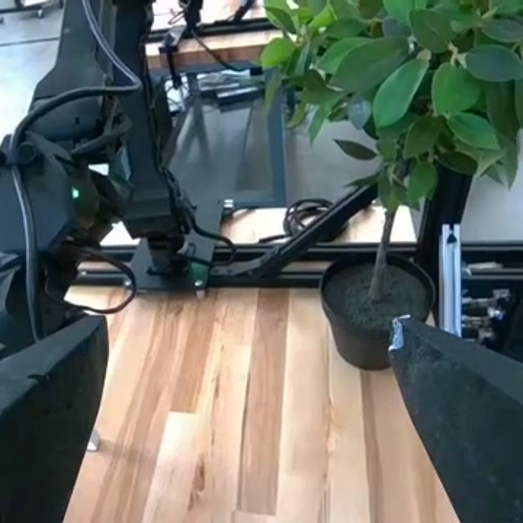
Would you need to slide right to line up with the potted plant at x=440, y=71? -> Yes
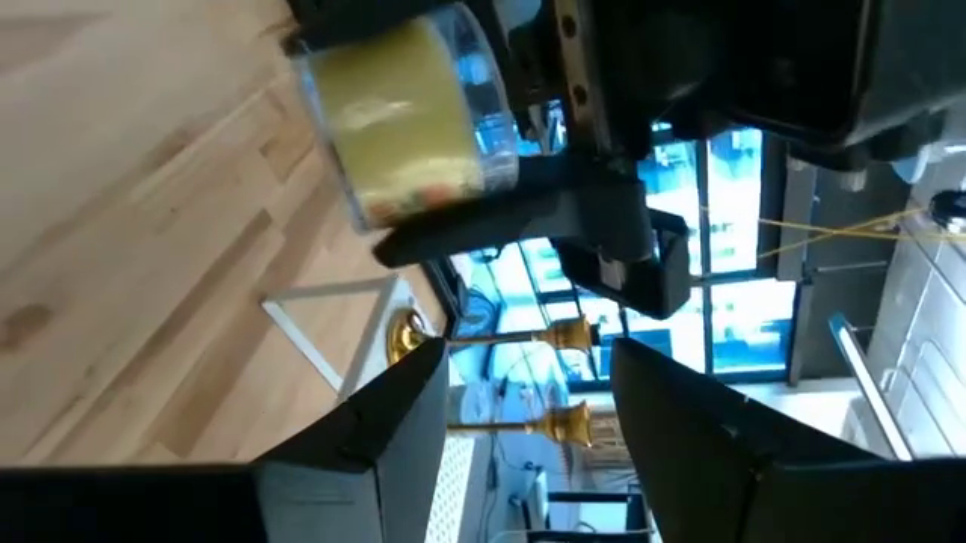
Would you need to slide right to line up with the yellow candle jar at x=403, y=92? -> No
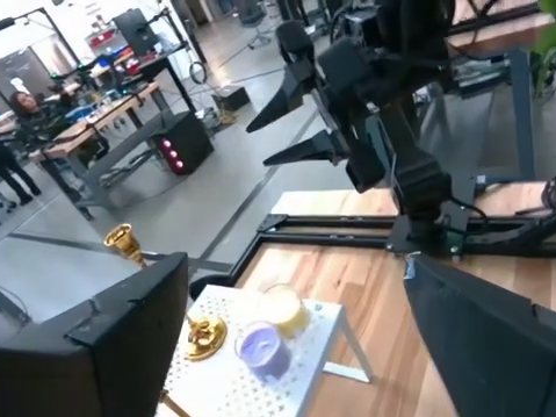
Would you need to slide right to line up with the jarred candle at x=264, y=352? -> No
